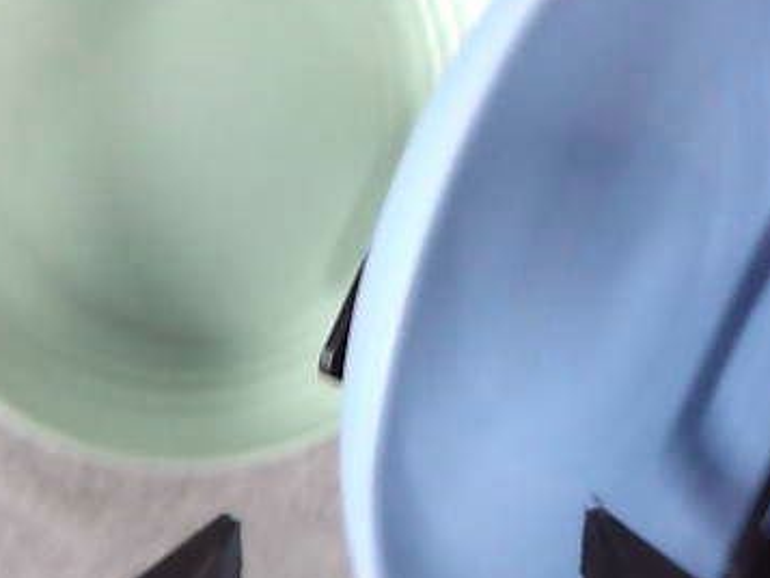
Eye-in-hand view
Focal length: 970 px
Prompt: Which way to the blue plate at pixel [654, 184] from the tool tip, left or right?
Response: right

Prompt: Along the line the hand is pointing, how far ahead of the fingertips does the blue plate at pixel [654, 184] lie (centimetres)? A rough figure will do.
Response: 11

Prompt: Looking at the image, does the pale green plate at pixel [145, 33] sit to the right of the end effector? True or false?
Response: false

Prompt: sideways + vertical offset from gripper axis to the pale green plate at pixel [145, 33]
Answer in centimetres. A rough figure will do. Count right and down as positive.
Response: -7, -5

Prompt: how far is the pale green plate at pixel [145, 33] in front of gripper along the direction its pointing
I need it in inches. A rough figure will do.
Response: 7

